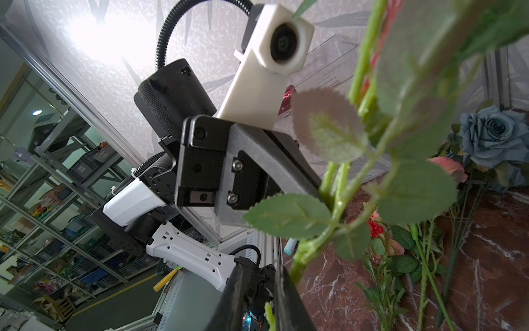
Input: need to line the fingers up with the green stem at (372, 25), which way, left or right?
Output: right
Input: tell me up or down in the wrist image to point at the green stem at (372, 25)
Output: up
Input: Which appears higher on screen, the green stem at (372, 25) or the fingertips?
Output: the green stem at (372, 25)
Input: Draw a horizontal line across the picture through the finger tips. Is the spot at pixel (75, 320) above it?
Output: no
